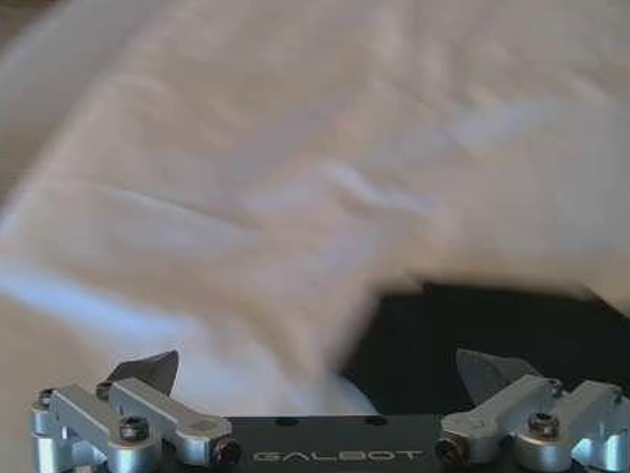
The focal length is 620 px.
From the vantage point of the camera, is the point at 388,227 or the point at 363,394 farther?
the point at 388,227

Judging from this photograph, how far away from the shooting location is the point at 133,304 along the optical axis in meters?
0.367

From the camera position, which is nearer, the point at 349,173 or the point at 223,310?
the point at 223,310

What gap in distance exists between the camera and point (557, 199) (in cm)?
44.1

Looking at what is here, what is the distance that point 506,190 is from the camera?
0.450 m

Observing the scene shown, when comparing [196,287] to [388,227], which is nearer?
[196,287]

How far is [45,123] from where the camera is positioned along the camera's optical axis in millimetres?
887

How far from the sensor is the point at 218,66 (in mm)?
583

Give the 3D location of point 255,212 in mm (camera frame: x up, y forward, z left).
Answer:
(17, 442, 43)

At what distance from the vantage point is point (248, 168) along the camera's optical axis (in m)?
0.469

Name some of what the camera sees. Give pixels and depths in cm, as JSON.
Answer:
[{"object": "black garment", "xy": [563, 339], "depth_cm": 34.4}]

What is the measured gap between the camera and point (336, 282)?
39.6 centimetres

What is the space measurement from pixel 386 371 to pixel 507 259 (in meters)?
0.120

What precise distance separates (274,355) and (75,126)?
27.6 cm

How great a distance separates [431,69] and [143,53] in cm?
28.2

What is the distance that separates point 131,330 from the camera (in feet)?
1.173

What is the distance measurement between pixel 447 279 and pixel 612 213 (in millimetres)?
133

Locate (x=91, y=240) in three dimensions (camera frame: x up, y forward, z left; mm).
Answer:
(-3, 395, 146)
